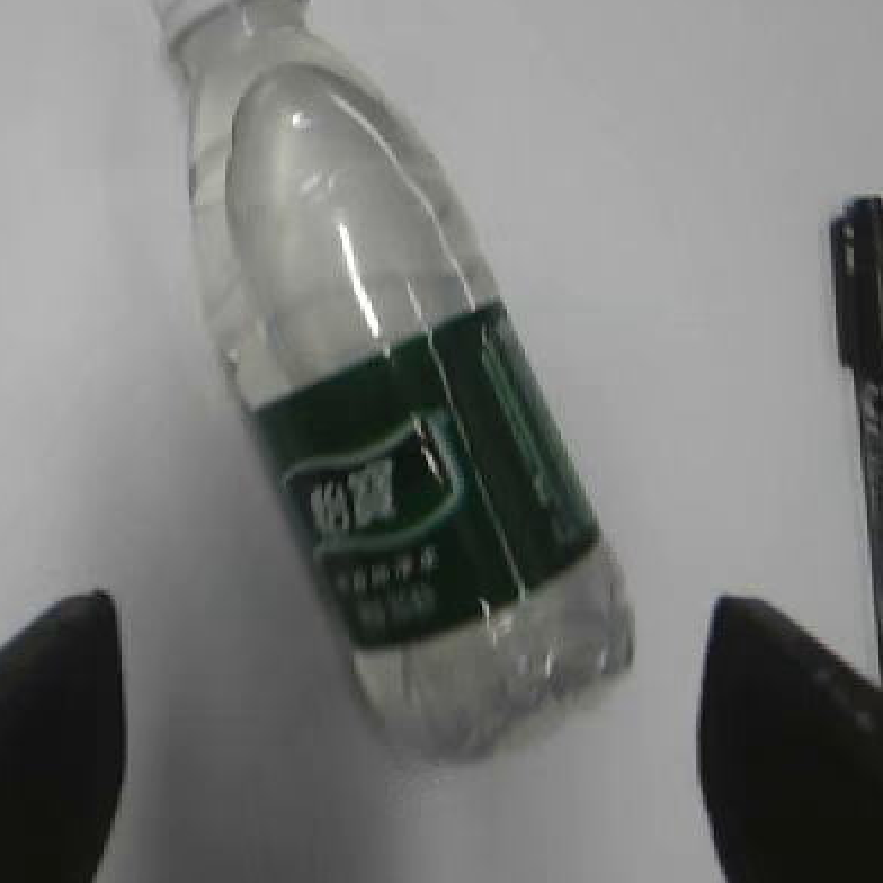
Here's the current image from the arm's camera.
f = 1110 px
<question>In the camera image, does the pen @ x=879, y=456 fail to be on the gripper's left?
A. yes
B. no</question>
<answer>A. yes</answer>
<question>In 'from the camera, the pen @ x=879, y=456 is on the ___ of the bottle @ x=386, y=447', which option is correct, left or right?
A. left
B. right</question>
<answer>B. right</answer>
